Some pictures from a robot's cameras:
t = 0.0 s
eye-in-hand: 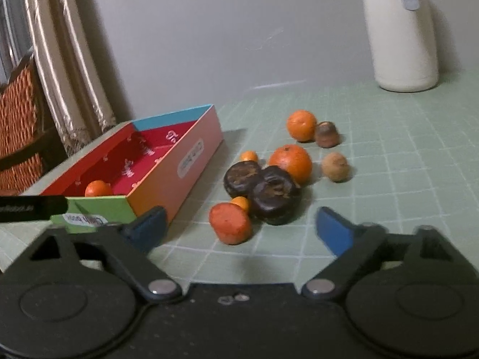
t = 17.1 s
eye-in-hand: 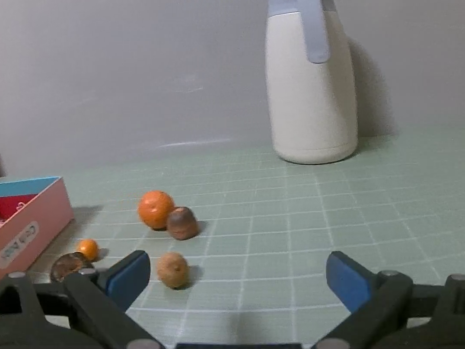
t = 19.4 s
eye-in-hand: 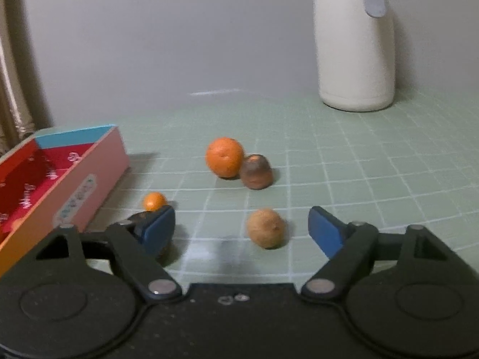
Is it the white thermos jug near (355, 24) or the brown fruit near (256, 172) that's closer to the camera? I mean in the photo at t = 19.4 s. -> brown fruit
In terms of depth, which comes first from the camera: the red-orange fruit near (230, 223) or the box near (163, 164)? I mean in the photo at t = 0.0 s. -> red-orange fruit
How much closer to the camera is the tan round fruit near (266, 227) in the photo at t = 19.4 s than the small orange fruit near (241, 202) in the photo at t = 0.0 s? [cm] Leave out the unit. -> 5.9
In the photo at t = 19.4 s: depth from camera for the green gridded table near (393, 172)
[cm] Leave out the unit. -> 23.7
